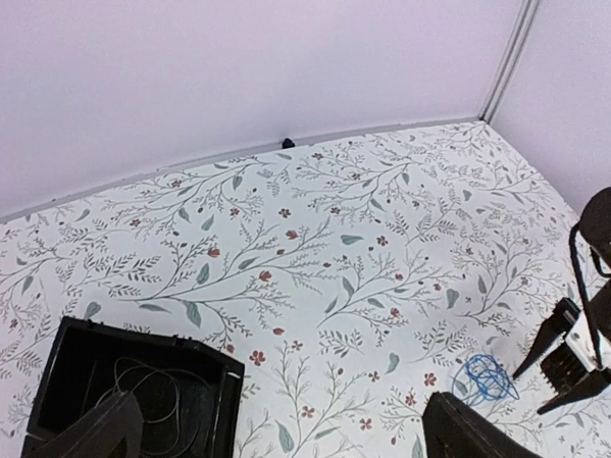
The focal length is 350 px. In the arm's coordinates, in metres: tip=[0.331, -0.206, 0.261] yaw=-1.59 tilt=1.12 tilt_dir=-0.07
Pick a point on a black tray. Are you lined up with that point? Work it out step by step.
Black tray: pixel (79, 371)
Where the gripper would land, going straight down: (257, 455)
Error right in the image ≈ -0.179 m
Error up in the image ≈ 0.058 m
Image right, in the arm's axes = (cos(yaw), sin(yaw)) = (cos(-1.59), sin(-1.59)) = (-0.019, -1.000)
Image up, in the arm's axes = (-sin(yaw), cos(yaw)) = (1.000, -0.019)
Move = error right × image right + error up × image up = -0.179 × (-0.019, -1.000) + 0.058 × (1.000, -0.019) = (0.061, 0.178) m
Target = tip + move = (0.331, -0.206) + (0.061, 0.178) = (0.392, -0.028) m
Distance to move = √(0.061² + 0.178²) = 0.188 m
Lined up (within 0.02 m)? 0.188 ≥ 0.02, so no
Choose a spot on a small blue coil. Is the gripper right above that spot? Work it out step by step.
Small blue coil: pixel (492, 383)
Where the gripper would land, going straight down: (257, 455)
Error right in the image ≈ 0.280 m
Error up in the image ≈ 0.060 m
Image right, in the arm's axes = (cos(yaw), sin(yaw)) = (cos(-1.59), sin(-1.59)) = (-0.019, -1.000)
Image up, in the arm's axes = (-sin(yaw), cos(yaw)) = (1.000, -0.019)
Move = error right × image right + error up × image up = 0.280 × (-0.019, -1.000) + 0.060 × (1.000, -0.019) = (0.055, -0.281) m
Target = tip + move = (0.331, -0.206) + (0.055, -0.281) = (0.386, -0.487) m
Distance to move = √(0.055² + (-0.281)²) = 0.286 m
Lined up (within 0.02 m)? 0.286 ≥ 0.02, so no
